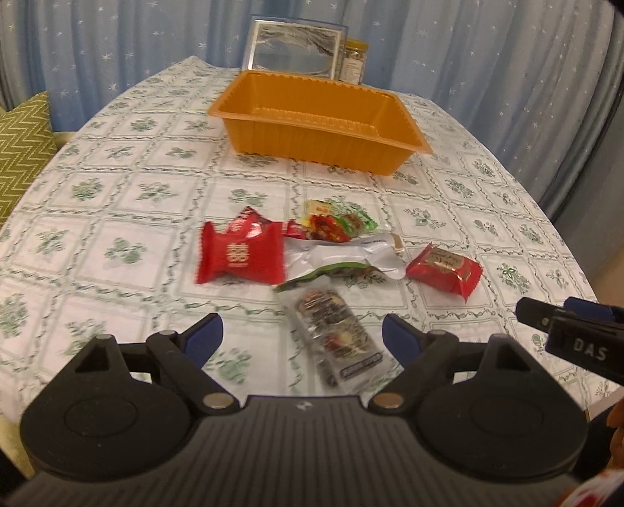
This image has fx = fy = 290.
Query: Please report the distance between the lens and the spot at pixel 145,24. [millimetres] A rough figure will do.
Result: 582
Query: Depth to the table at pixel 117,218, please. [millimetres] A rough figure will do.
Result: 244
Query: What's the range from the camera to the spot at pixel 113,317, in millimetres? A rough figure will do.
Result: 177
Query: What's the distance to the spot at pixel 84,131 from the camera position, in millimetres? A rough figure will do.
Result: 356
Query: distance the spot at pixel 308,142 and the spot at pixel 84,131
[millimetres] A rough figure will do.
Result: 381
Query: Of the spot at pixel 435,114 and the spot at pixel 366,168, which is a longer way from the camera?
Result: spot at pixel 435,114
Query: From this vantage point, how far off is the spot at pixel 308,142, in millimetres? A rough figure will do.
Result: 326
